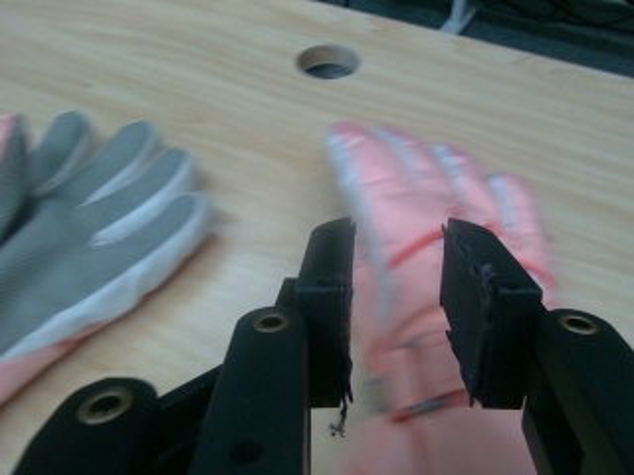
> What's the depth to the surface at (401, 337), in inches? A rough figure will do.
6
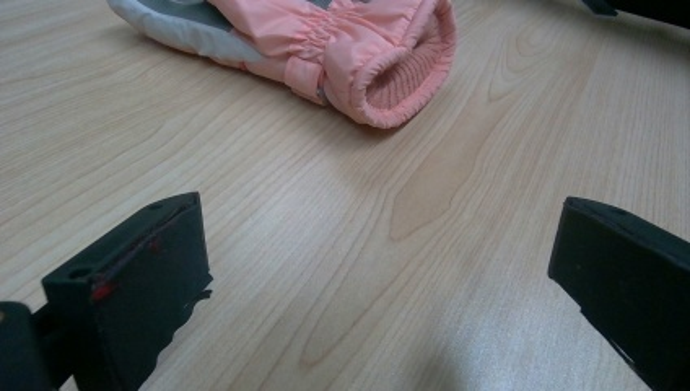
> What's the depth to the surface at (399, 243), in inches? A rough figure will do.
6
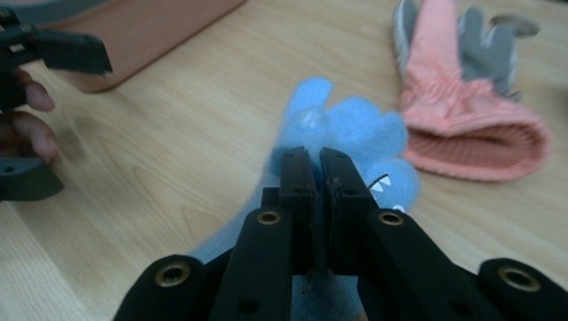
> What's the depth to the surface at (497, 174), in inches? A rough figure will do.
8
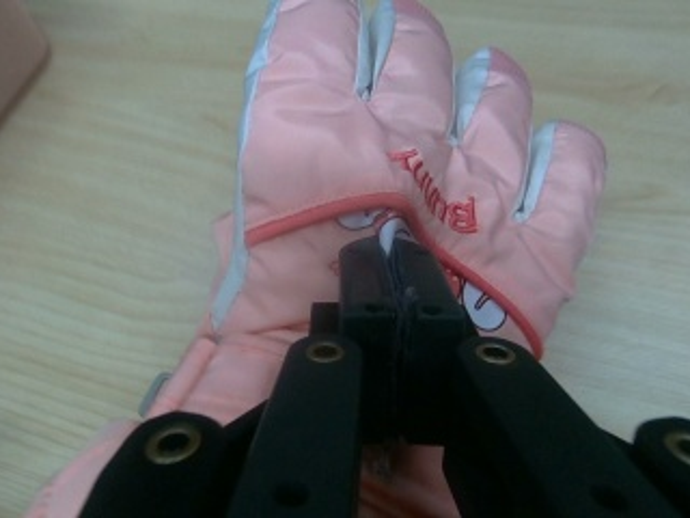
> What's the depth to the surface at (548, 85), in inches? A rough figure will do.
9
